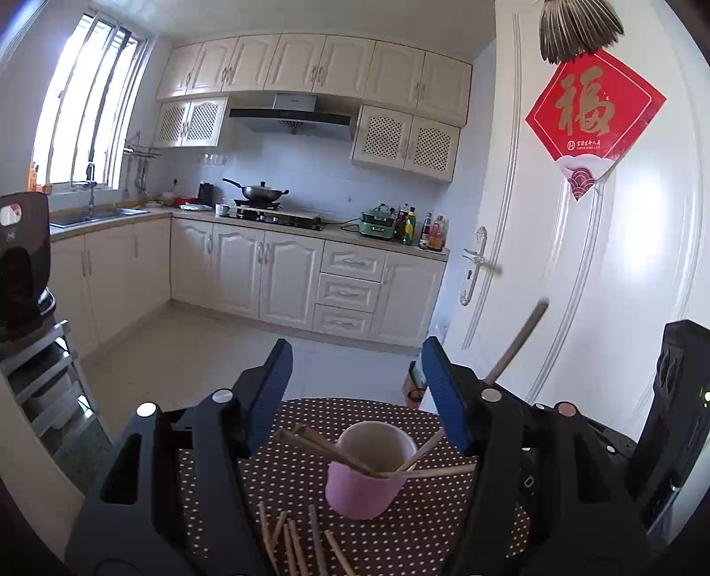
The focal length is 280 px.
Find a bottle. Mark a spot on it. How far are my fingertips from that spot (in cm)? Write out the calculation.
Where the fingertips would meet: pixel (355, 345), depth ≈ 13.1 cm
Bottle: pixel (427, 223), depth ≈ 179.3 cm
Forward = object depth − fingertip depth = 179.3 − 13.1 = 166.2 cm
Right of the fingertips ≈ 48.2 cm
Down from the fingertips ≈ -37.8 cm
Straight-line distance = √(forward² + right² + down²) = √(166.2² + 48.2² + (-37.8)²) = 177.1 cm
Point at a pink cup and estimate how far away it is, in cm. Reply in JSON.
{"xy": [383, 446], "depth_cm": 23.9}
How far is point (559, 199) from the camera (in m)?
0.446
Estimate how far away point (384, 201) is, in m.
2.072
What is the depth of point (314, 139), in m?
1.937
